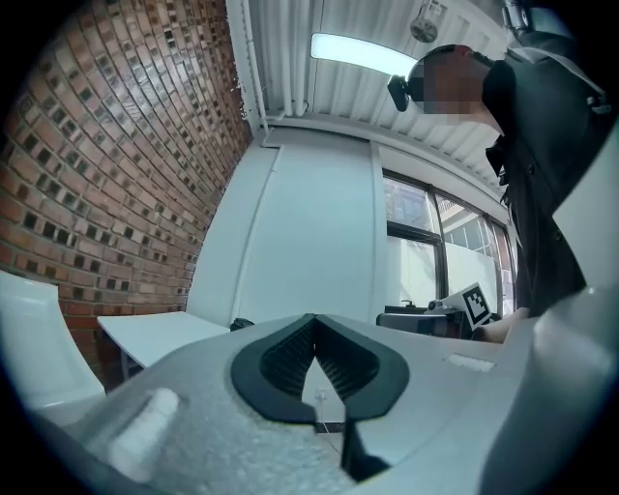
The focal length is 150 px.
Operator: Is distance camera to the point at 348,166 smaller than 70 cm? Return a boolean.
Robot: false
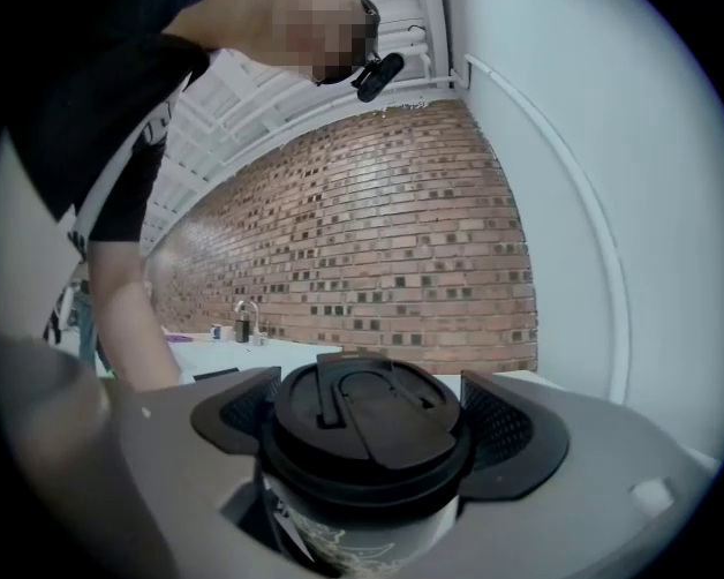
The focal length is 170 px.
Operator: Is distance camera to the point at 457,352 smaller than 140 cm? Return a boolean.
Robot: true
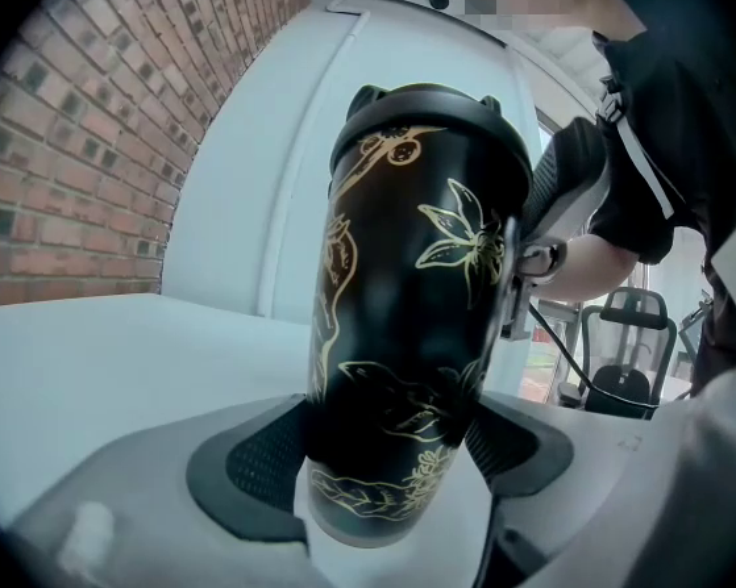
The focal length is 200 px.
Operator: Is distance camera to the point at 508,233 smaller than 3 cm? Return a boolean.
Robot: false
